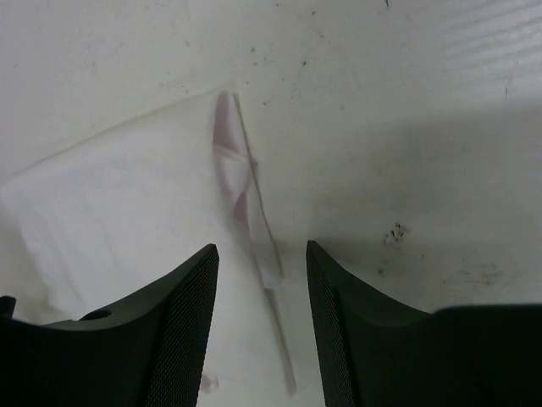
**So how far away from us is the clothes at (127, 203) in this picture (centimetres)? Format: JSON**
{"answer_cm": 23.7}

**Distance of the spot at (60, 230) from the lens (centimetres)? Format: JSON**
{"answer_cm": 32.9}

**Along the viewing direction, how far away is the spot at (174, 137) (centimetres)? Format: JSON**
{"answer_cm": 18.9}

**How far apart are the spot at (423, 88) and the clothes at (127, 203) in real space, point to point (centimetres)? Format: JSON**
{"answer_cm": 20.4}

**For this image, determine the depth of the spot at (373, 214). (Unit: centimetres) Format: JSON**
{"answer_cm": 12.9}

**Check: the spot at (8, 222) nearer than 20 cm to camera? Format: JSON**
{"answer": false}

